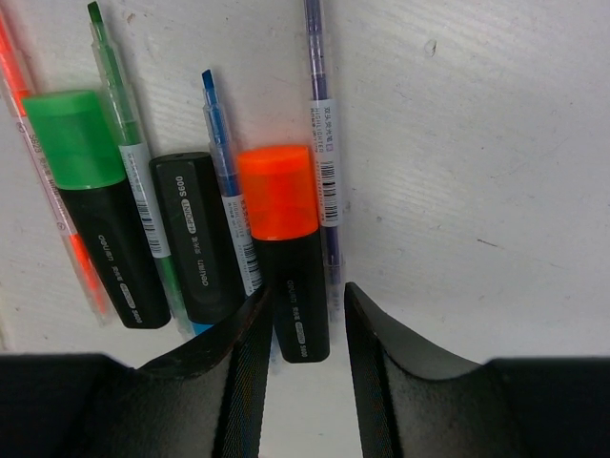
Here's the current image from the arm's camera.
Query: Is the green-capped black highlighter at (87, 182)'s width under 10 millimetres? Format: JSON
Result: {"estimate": false}
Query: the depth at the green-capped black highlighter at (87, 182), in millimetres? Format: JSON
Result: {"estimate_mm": 136}
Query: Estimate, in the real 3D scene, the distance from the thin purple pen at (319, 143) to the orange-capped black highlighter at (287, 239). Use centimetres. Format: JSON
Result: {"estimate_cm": 4}
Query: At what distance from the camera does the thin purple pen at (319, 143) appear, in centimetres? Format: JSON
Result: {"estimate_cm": 13}
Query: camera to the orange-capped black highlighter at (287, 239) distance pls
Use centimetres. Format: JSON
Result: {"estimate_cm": 14}
